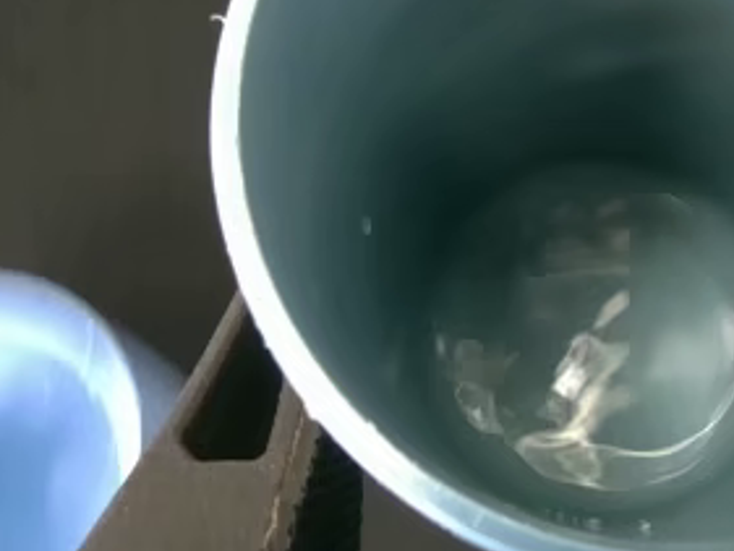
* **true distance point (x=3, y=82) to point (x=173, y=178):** 78 mm
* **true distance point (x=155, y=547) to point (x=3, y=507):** 149 mm
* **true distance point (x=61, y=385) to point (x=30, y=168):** 143 mm
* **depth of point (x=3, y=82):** 340 mm
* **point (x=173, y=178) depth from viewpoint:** 319 mm
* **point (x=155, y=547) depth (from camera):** 80 mm
